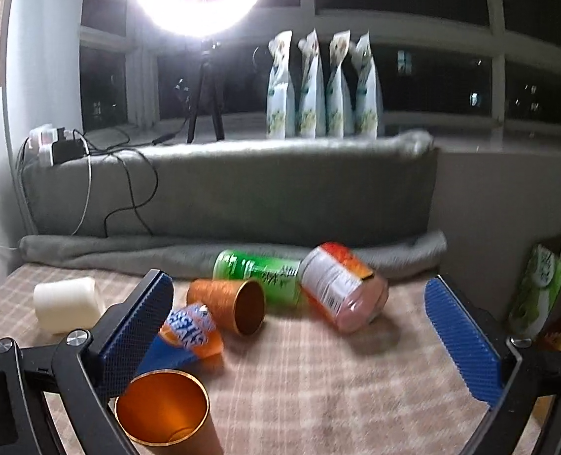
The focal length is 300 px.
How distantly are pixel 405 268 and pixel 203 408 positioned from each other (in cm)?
34.1

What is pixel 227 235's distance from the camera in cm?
50.4

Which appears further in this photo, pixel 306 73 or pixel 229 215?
pixel 306 73

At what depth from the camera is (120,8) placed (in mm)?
881

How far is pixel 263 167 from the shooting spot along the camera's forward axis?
0.456 metres

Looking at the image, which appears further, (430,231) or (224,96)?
(224,96)

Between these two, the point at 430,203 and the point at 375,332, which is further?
the point at 430,203

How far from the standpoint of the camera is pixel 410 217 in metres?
0.477

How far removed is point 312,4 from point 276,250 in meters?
1.030

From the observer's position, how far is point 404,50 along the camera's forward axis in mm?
1027

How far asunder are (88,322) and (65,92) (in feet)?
2.254

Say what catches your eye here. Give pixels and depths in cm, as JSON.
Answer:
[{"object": "green bottle", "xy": [259, 271], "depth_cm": 40.2}, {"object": "can", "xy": [341, 293], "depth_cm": 32.8}, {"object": "checked cloth", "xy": [345, 409], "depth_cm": 25.2}, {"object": "blue bottle", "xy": [192, 332], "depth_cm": 29.8}, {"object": "white roll", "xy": [67, 305], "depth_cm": 31.8}]

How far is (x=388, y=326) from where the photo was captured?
0.357 meters

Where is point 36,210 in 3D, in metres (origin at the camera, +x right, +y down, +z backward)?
(-0.549, -0.016, -0.519)

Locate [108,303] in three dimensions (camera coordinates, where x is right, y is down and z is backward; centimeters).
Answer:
(-26.8, 12.6, -41.2)

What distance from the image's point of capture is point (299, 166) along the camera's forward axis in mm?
452

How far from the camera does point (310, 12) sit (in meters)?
0.963

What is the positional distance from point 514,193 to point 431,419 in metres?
0.449
